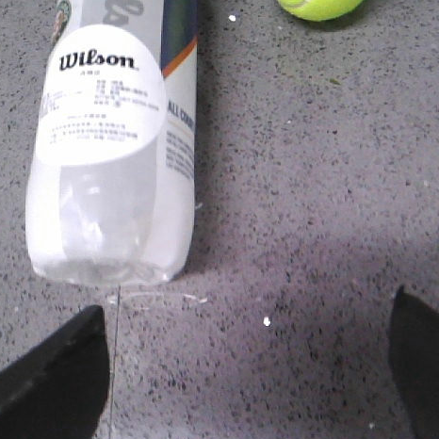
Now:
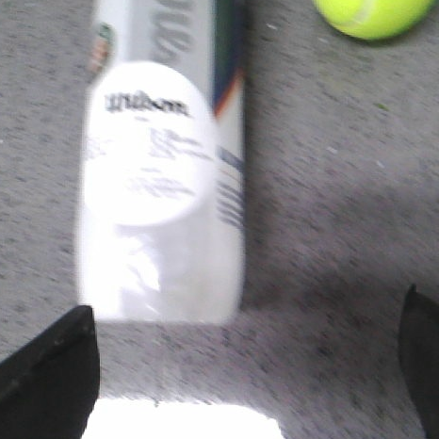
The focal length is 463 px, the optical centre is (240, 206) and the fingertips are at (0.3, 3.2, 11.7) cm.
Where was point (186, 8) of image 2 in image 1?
out of view
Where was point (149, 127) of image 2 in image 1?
[98, 79]
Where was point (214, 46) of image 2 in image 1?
[165, 13]
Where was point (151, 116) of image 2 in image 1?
[101, 70]
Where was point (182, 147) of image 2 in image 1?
[128, 95]
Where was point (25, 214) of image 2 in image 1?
out of view
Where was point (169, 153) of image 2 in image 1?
[115, 100]
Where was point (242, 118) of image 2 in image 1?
[195, 83]
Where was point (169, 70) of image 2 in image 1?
[119, 30]
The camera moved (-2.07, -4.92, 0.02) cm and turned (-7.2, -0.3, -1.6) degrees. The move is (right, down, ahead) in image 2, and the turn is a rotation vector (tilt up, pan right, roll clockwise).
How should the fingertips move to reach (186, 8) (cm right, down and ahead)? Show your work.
Same point in image 1: out of view, so can't triangulate
Depth ≈ 20.6 cm
Right of the camera = (x - centre x) · depth / focal length = (186 - 240) · 20.6 / 463 = -2.4 cm
Down from the camera = (y - centre y) · depth / focal length = (8 - 206) · 20.6 / 463 = -8.8 cm
Offset = (right, down, depth) - fingertips = (-2.4, -8.8, 20.6) - (0.3, 3.2, 11.7) = (-2.7, -12.0, 8.9) cm
Would the fingertips close on that exact spot? no
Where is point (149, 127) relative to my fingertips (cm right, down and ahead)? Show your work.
Same point in image 1: (98, 79)
Lens distortion: small
Without the rotation = (98, 79) rotated by (7.2, 0.3, 1.6) degrees = (99, 10)
Parallax in y = 10 - 127 = -117 px
Pixels from centre = 10 - 206 = -196 px
Depth = (focal length · move down - pixels from centre · move ahead) / parallax = (463 · (-4.92) - (-196) · 0.02) / (-117) = (-2277.96 - (-3.92)) / (-117) = -2274.04 / (-117) = 19.4 cm
Right of the camera = (x - centre x) · depth / focal length = (149 - 240) · 19.4 / 463 = -3.8 cm
Down from the camera = (y - centre y) · depth / focal length = (127 - 206) · 19.4 / 463 = -3.3 cm
Offset = (right, down, depth) - fingertips = (-3.8, -3.3, 19.4) - (0.3, 3.2, 11.7) = (-4.1, -6.5, 7.7) cm
Would the fingertips close on that exact spot? no
